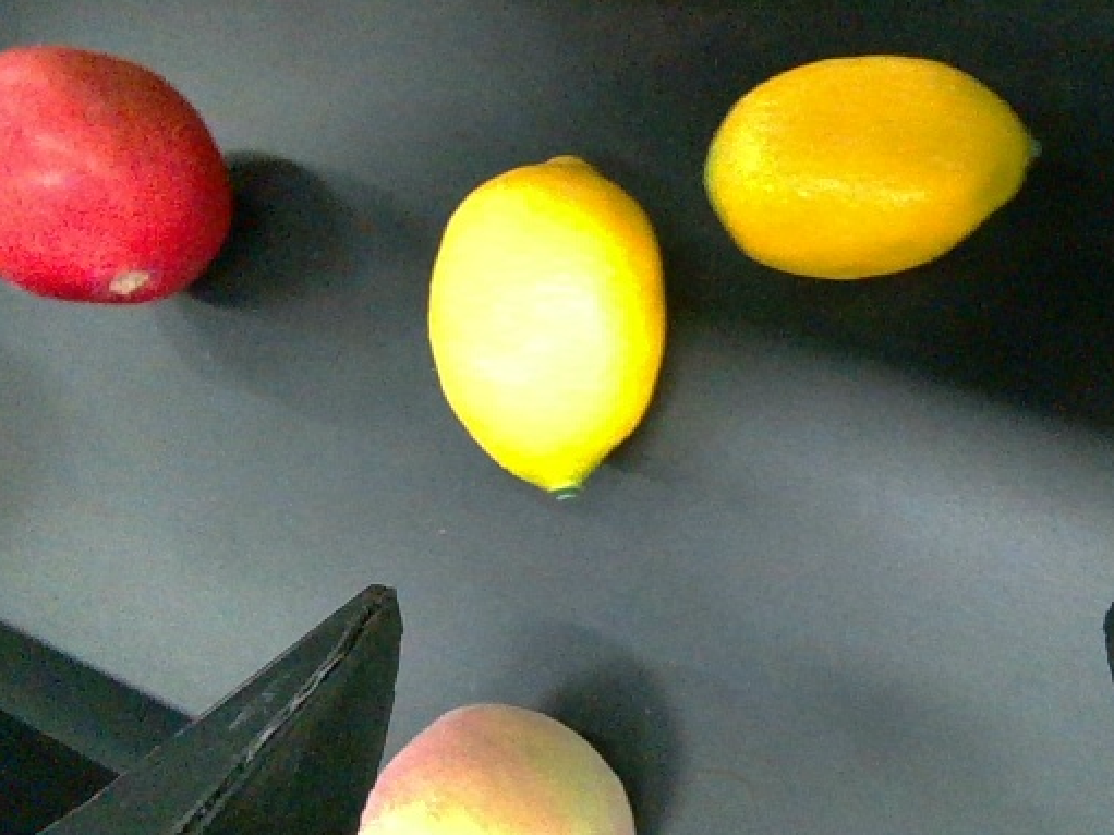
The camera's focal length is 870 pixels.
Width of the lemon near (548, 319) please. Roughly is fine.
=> Best guess: 6 centimeters.
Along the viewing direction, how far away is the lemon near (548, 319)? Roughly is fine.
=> It's roughly 22 centimeters from the lens.
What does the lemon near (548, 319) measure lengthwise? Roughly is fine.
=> Around 9 centimeters, longest side.
